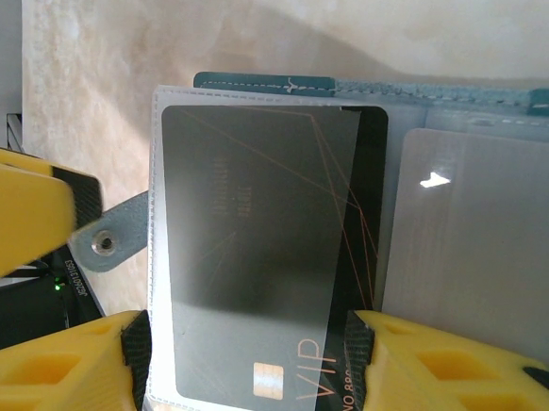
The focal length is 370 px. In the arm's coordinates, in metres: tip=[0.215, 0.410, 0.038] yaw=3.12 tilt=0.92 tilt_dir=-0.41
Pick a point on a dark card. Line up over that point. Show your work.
Dark card: pixel (257, 260)
Where the gripper would land: (269, 320)
Offset right in the image ≈ -0.003 m
Offset up in the image ≈ 0.016 m
Image right, in the arm's axes = (cos(yaw), sin(yaw)) = (cos(3.12), sin(3.12)) = (-1.000, 0.022)
Image up, in the arm's axes = (-sin(yaw), cos(yaw)) = (-0.022, -1.000)
Move = offset right × image right + offset up × image up = -0.003 × (-1.000, 0.022) + 0.016 × (-0.022, -1.000) = (0.003, -0.016) m
New position = tip + move = (0.215, 0.410) + (0.003, -0.016) = (0.218, 0.394) m
Distance to move = √(0.003² + (-0.016)²) = 0.016 m
Lined up already (within 0.02 m)? 0.016 < 0.02, so yes
